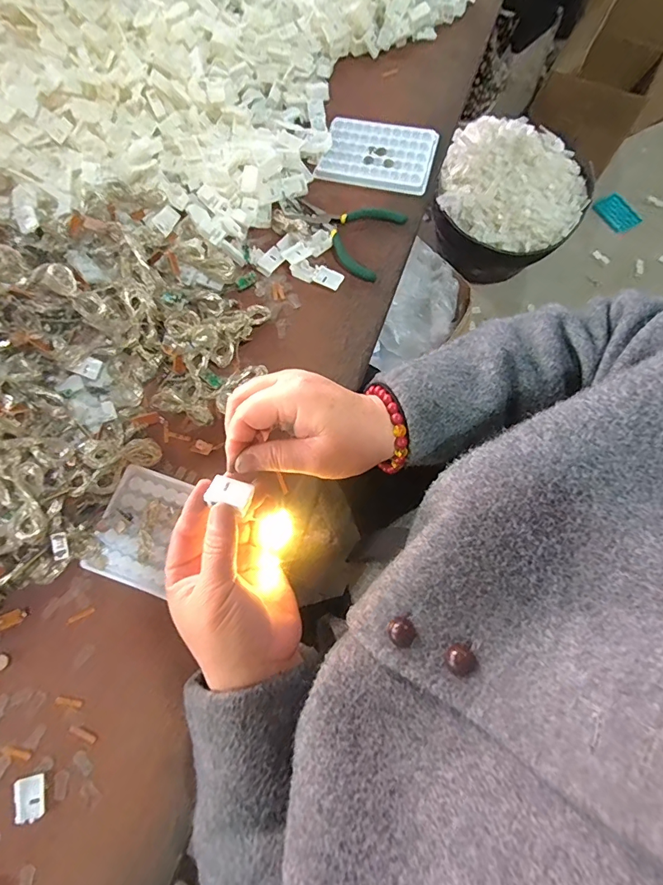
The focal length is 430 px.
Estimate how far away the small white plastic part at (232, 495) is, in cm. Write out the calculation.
Edge pixels: (208, 487), (252, 501)
Actual span ≈ 2.9 cm
Span in pixels = √((252 - 208)² + (501 - 487)²) = 46 px
Depth = focal length × actual span / span in pixels = 430 × 2.9 / 46 = 27.1 cm
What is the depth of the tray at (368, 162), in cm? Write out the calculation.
Edge pixels: (320, 159), (429, 178)
Actual span ≈ 12.8 cm
Span in pixels = √((429 - 320)² + (178 - 159)²) = 111 px
Depth = focal length × actual span / span in pixels = 430 × 12.8 / 111 = 49.6 cm
